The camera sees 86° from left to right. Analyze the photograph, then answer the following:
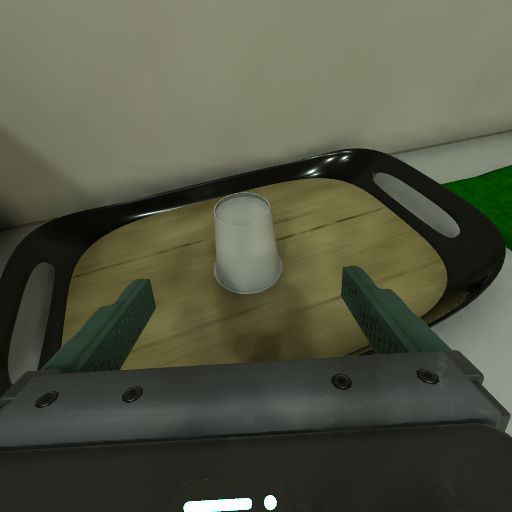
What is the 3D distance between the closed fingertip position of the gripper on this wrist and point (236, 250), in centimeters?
7.6

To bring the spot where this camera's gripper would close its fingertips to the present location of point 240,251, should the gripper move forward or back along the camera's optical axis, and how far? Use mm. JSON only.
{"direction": "forward", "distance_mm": 72}

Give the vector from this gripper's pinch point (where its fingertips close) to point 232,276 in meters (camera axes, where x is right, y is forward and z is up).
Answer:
(-0.017, 0.094, -0.001)

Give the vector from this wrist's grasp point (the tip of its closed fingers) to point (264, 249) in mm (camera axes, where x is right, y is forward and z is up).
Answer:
(13, 78, 24)

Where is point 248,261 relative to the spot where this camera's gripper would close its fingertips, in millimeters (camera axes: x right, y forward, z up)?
(-1, 79, 14)

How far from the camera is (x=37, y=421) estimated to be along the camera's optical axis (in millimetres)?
61

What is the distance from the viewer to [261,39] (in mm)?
295

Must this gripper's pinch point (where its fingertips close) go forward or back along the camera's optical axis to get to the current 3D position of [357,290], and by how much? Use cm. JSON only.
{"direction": "back", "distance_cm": 2.8}

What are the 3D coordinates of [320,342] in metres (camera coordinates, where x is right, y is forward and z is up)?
(0.053, 0.228, -0.072)

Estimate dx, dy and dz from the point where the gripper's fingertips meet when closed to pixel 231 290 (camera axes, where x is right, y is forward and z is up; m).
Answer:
(-0.019, 0.103, -0.015)

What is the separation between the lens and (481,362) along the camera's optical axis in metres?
0.214

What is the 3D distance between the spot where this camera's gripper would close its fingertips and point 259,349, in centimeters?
8.7

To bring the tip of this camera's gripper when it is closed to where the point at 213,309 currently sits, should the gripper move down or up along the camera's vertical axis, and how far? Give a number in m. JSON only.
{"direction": "down", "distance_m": 0.031}

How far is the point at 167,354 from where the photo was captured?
0.746ft

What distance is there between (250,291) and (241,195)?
3.56 inches

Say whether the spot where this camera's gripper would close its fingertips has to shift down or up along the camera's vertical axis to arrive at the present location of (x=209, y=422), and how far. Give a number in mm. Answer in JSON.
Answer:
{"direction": "down", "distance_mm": 17}

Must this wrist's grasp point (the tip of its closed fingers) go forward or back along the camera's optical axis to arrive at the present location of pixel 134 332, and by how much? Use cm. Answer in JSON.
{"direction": "back", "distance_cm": 2.7}

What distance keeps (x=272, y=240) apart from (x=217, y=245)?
50 mm

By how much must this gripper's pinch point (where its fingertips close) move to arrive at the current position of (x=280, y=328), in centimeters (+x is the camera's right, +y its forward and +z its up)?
(2.6, 7.6, -4.4)
